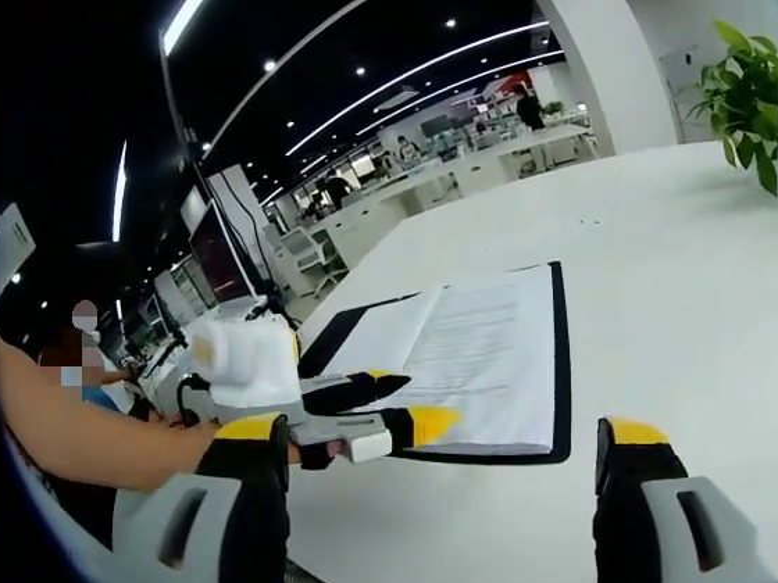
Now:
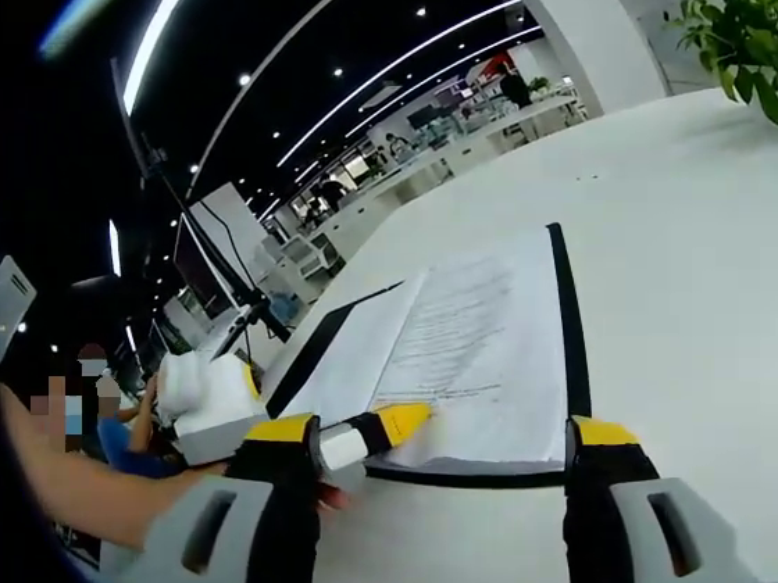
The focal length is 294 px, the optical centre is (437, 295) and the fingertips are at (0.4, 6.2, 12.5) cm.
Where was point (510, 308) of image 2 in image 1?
[515, 332]
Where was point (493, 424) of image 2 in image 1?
[499, 416]
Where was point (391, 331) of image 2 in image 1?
[408, 336]
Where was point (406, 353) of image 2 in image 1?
[423, 356]
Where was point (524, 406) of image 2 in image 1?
[524, 405]
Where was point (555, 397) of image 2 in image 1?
[546, 400]
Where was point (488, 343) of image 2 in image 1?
[496, 356]
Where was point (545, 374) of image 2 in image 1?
[540, 382]
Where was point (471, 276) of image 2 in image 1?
[482, 300]
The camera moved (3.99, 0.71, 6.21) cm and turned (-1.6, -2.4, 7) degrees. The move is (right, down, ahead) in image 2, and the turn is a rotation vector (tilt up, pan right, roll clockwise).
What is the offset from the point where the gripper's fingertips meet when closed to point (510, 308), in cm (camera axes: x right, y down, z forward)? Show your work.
Match in image 1: (515, 332)
Lens distortion: small
With the camera's turn undone = (515, 332) rotated by (1.6, 2.4, -7) degrees = (532, 313)
Disparity in x = 532 - 510 = 22 px
Pixels from centre = 532 - 437 = 95 px
Depth = (focal length · move right - pixels from centre · move ahead) / disparity = (294 · 3.99 - 95 · 6.21) / 22 = (1173.06 - 589.95) / 22 = 583.11 / 22 = 26.5 cm
Right of the camera = (x - centre x) · depth / focal length = (510 - 437) · 26.5 / 294 = 6.6 cm
Down from the camera = (y - centre y) · depth / focal length = (308 - 295) · 26.5 / 294 = 1.2 cm
Offset = (right, down, depth) - fingertips = (6.6, 1.2, 26.5) - (0.4, 6.2, 12.5) = (6.2, -5.0, 14.0) cm
Is that point where the fingertips would close? no
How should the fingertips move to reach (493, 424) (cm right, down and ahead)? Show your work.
Match in image 1: (499, 416)
Lens distortion: too large to triangulate
Depth by eye ≈ 17.7 cm
Right of the camera ≈ 3.7 cm
Down from the camera ≈ 8.5 cm
Offset = (right, down, depth) - fingertips = (3.7, 8.5, 17.7) - (0.4, 6.2, 12.5) = (3.3, 2.3, 5.2) cm
Is that point where the fingertips would close? no
